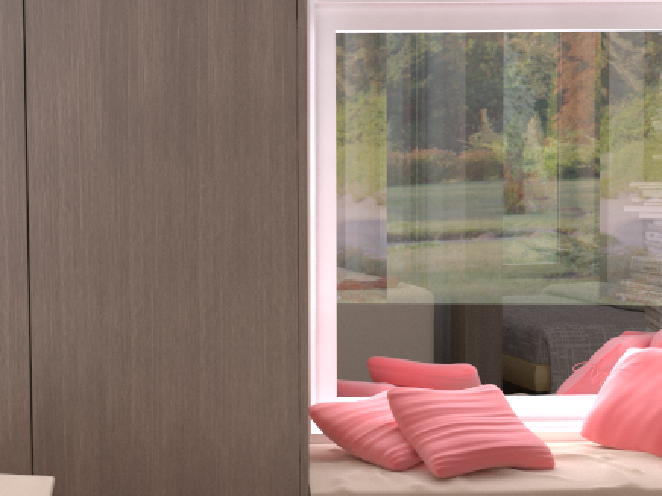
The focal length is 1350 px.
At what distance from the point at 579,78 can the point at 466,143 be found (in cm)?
39

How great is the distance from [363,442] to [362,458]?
5 cm

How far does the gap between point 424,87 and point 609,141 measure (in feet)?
1.94

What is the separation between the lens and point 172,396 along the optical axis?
3.40 m

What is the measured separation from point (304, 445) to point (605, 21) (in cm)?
163

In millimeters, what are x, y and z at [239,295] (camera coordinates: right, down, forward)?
(-233, 119, 3392)

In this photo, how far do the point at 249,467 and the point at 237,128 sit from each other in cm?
86

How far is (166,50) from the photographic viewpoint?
3349 millimetres

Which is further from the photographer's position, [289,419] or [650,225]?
[650,225]

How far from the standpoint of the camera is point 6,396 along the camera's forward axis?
337 centimetres

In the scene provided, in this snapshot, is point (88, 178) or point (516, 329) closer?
point (88, 178)

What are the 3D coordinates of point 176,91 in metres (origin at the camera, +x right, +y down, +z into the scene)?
(-0.39, -0.39, 3.36)

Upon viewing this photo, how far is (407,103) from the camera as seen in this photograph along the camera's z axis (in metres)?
4.11

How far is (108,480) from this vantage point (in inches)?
134

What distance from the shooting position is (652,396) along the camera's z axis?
387 centimetres

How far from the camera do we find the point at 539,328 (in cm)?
417

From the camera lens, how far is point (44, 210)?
3.35 meters

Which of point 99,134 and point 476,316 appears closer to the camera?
point 99,134

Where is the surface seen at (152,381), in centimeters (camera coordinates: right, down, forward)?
(-45, 34, 339)

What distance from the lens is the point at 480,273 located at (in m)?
4.15

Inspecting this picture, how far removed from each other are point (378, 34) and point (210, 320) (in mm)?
1179
